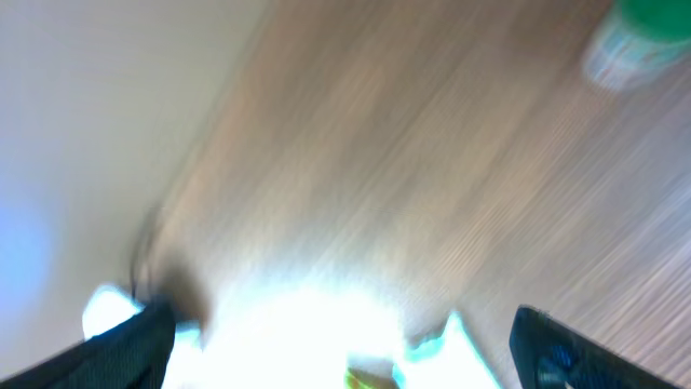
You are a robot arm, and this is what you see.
* **the spot at (127, 81) observed depth:** 355 millimetres
* **the spot at (689, 184) observed depth:** 306 millimetres
* **the spot at (151, 156) observed depth:** 433 millimetres
* **the spot at (662, 145) observed depth:** 315 millimetres
* **the spot at (397, 190) observed depth:** 407 millimetres
* **the spot at (561, 124) observed depth:** 347 millimetres
* **camera-to-spot at (205, 206) distance:** 518 millimetres
* **the spot at (205, 206) → the spot at (127, 81) length:** 212 millimetres
